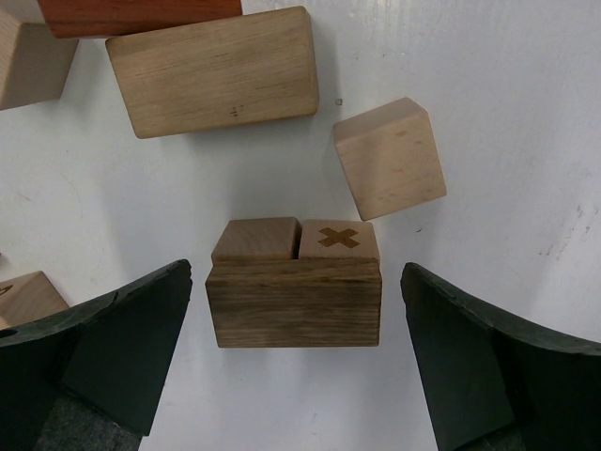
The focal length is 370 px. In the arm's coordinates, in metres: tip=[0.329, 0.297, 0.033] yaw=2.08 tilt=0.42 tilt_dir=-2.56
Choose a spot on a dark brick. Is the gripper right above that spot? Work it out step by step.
Dark brick: pixel (294, 305)
Spot straight below the gripper: (294, 269)
Offset right in the image ≈ 0.002 m
Offset up in the image ≈ 0.001 m
Image right, in the arm's axes = (cos(yaw), sin(yaw)) = (cos(2.08), sin(2.08)) = (-0.487, 0.873)
Image up, in the arm's axes = (-sin(yaw), cos(yaw)) = (-0.873, -0.487)
Move = offset right × image right + offset up × image up = 0.002 × (-0.487, 0.873) + 0.001 × (-0.873, -0.487) = (-0.002, 0.001) m
Target = tip + move = (0.329, 0.297) + (-0.002, 0.001) = (0.327, 0.298) m
Length of the move = √((-0.002)² + 0.001²) = 0.002 m
Lined up (within 0.02 m)? 0.002 < 0.02, so yes
